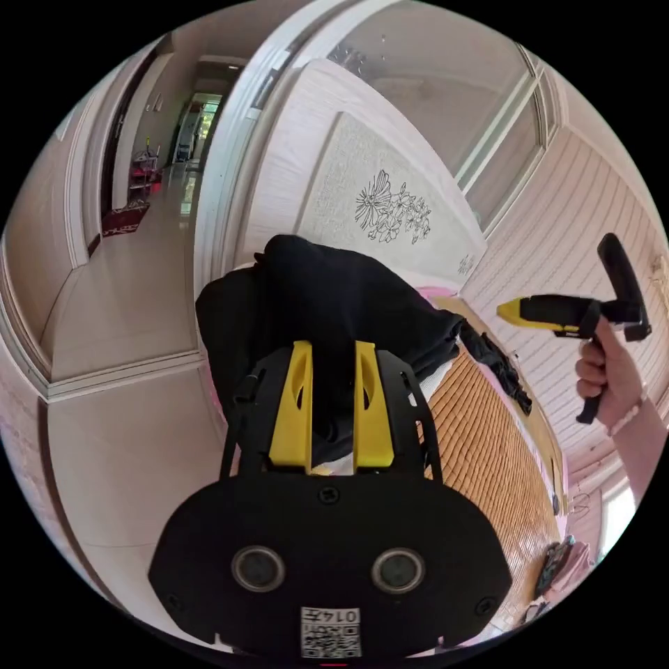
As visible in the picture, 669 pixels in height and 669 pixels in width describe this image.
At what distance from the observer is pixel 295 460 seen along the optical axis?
0.060m

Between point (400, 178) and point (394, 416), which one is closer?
point (394, 416)

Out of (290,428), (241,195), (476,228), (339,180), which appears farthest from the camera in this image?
(476,228)

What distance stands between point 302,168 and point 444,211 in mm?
710

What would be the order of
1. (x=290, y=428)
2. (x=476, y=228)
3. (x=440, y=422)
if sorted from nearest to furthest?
(x=290, y=428) < (x=440, y=422) < (x=476, y=228)

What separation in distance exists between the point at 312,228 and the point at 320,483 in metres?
0.473

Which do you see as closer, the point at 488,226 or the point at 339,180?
the point at 339,180

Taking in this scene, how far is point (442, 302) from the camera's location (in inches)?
47.64

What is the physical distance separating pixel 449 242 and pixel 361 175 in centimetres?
77.9

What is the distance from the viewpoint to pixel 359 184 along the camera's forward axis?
1.257ft

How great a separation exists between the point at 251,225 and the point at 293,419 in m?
0.387

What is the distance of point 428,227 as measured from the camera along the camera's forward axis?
2.247ft

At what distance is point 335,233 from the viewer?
458 mm

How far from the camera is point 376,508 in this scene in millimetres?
42

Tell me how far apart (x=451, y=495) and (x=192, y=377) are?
3.312ft

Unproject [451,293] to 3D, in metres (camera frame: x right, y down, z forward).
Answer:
(0.970, -0.415, 1.480)

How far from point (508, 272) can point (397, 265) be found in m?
1.584

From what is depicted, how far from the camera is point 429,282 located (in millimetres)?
1100

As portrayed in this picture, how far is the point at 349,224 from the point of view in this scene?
0.461 m

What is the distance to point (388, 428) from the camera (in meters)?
0.072

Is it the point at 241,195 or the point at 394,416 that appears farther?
the point at 241,195

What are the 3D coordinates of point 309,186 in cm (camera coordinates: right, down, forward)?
(-5.7, -31.8, 32.6)

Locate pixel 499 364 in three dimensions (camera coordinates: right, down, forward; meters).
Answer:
(0.944, 0.130, 0.910)
